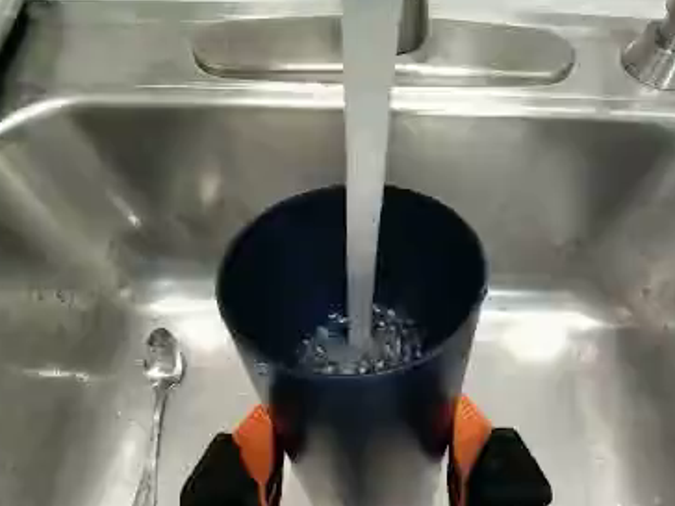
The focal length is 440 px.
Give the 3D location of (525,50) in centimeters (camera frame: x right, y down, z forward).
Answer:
(13.1, -13.7, 33.0)

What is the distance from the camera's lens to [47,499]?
1.097 ft

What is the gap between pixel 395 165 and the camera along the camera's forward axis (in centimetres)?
35.1

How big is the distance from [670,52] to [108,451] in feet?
1.74

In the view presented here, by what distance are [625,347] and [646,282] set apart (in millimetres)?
65

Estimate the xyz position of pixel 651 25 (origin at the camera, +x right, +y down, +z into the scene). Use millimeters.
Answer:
(216, -154, 322)

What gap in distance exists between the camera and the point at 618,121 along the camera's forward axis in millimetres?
307

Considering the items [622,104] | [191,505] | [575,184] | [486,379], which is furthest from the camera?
[486,379]

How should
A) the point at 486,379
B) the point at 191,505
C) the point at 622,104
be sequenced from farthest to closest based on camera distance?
the point at 486,379 > the point at 622,104 > the point at 191,505

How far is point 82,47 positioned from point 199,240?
159 mm

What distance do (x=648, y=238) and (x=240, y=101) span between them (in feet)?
1.10

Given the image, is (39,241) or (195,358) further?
(195,358)

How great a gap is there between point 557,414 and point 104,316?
43.1 centimetres

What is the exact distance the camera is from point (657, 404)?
1.166 ft

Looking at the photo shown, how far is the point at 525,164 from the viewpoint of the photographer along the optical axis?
0.34m

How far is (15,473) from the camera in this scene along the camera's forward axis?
31.2cm

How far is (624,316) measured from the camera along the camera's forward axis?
0.41m

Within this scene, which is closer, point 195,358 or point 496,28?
point 496,28

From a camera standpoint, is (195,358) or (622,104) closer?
(622,104)

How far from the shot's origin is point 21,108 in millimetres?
319

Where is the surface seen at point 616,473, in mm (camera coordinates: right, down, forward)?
(244, 191, 347)

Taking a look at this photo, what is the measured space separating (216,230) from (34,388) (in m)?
0.19

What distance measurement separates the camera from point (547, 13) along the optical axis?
368mm
